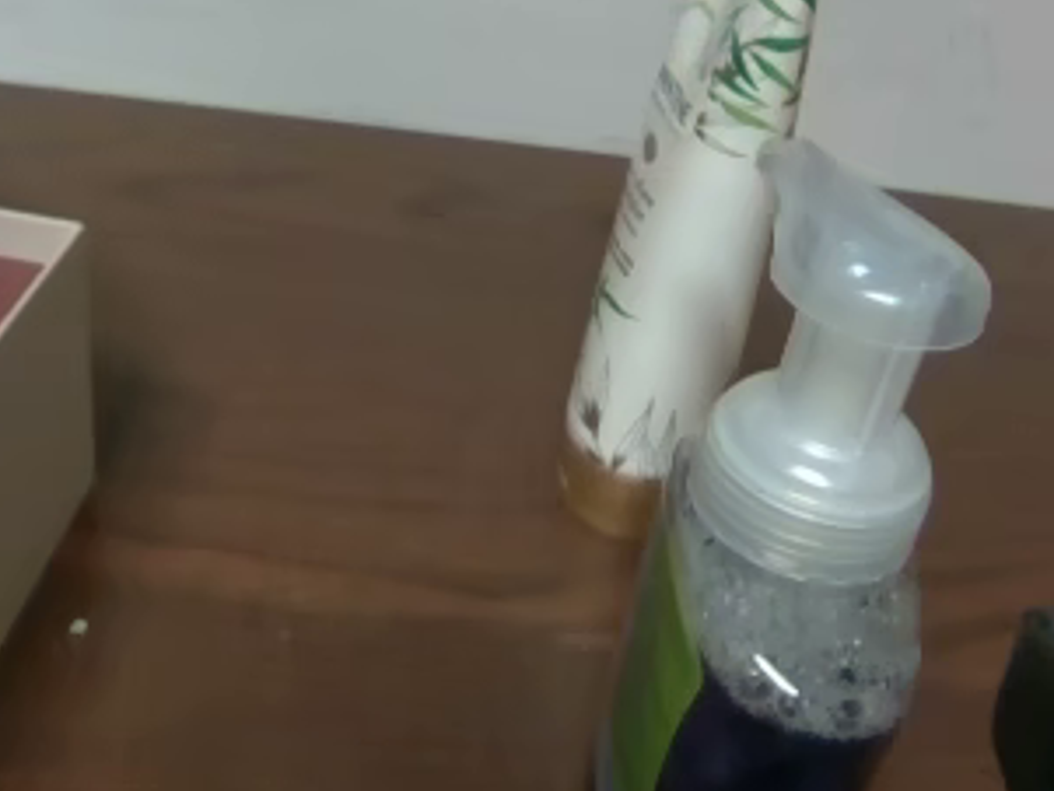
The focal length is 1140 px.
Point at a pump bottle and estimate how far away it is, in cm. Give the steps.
Position in the image: (768, 666)
Edges: (659, 511), (910, 573)
Size in pixels = √((910 − 659)² + (573 − 511)²) = 259 px
True size ≈ 4.7 cm
Depth = focal length × true size / size in pixels = 1140 × 4.7 / 259 = 20.7 cm
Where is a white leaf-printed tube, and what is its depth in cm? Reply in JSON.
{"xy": [681, 267], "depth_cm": 30.8}
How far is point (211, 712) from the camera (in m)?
0.29
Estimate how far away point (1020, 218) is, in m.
0.60
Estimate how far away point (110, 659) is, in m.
0.30
